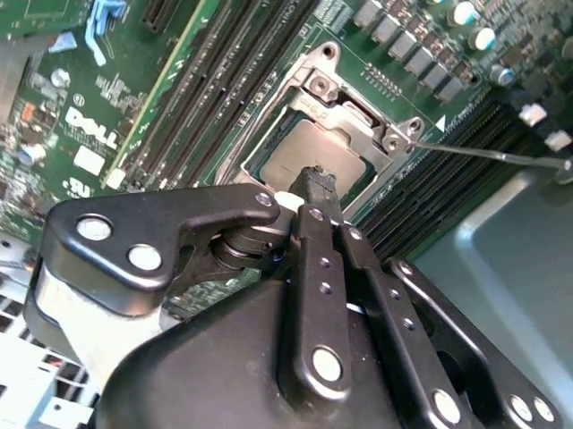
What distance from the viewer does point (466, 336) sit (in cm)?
9.7

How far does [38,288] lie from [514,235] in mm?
197

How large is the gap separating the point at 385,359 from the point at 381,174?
121 mm

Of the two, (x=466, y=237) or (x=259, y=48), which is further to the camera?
(x=466, y=237)

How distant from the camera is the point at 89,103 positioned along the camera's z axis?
0.169 meters

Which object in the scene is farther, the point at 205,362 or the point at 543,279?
the point at 543,279

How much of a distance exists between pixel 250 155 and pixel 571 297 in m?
0.151

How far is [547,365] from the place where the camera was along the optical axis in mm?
133

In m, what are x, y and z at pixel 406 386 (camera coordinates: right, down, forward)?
(0.024, 0.034, 0.069)

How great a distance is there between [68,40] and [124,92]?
30mm

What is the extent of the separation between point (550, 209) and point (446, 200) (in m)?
0.047

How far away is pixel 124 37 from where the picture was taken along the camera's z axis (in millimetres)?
154

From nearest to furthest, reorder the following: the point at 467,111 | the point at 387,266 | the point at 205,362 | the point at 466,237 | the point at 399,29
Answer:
the point at 205,362, the point at 387,266, the point at 399,29, the point at 467,111, the point at 466,237

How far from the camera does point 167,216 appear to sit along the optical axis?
0.275ft

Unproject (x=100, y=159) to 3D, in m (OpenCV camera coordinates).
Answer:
(-0.096, -0.028, 0.184)

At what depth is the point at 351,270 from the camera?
0.106m

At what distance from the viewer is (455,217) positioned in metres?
0.202

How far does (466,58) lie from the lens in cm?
15.9

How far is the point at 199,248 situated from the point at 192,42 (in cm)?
9.0

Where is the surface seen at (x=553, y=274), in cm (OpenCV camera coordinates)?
(11.6, 2.7, 15.1)

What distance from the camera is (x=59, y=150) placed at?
0.181 metres

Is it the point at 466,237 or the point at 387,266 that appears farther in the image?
the point at 466,237

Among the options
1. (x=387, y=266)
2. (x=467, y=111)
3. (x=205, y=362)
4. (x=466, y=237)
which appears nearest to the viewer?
(x=205, y=362)
